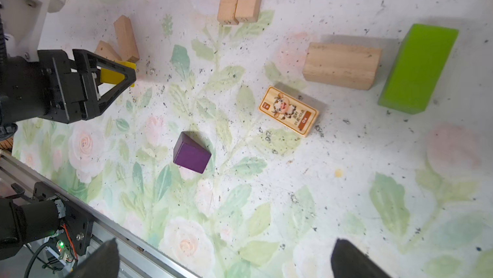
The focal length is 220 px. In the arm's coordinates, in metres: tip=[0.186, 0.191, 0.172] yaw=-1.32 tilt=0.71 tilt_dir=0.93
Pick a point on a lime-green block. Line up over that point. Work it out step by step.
Lime-green block: pixel (428, 43)
Going straight down, the gripper lands at: (294, 185)
Offset right in the image ≈ 0.109 m
Offset up in the image ≈ 0.116 m
Image right, in the arm's axes = (cos(yaw), sin(yaw)) = (cos(-1.32), sin(-1.32)) = (0.248, -0.969)
Image up, in the arm's axes = (-sin(yaw), cos(yaw)) = (0.969, 0.248)
Move = offset right · image right + offset up · image up = 0.109 · (0.248, -0.969) + 0.116 · (0.969, 0.248) = (0.139, -0.077) m
Goal = tip + move = (0.186, 0.191) + (0.139, -0.077) = (0.325, 0.114) m
Length of the move = √(0.139² + (-0.077)²) = 0.159 m
Already lined up (within 0.02 m)? 0.159 ≥ 0.02, so no
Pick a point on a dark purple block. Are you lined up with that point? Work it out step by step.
Dark purple block: pixel (191, 157)
Going straight down, the gripper lands at: (294, 185)
Offset right in the image ≈ -0.124 m
Offset up in the image ≈ 0.025 m
Image right, in the arm's axes = (cos(yaw), sin(yaw)) = (cos(-1.32), sin(-1.32)) = (0.248, -0.969)
Image up, in the arm's axes = (-sin(yaw), cos(yaw)) = (0.969, 0.248)
Move = offset right · image right + offset up · image up = -0.124 · (0.248, -0.969) + 0.025 · (0.969, 0.248) = (-0.007, 0.126) m
Goal = tip + move = (0.186, 0.191) + (-0.007, 0.126) = (0.179, 0.317) m
Length of the move = √((-0.007)² + 0.126²) = 0.126 m
Lined up (within 0.02 m)? 0.126 ≥ 0.02, so no
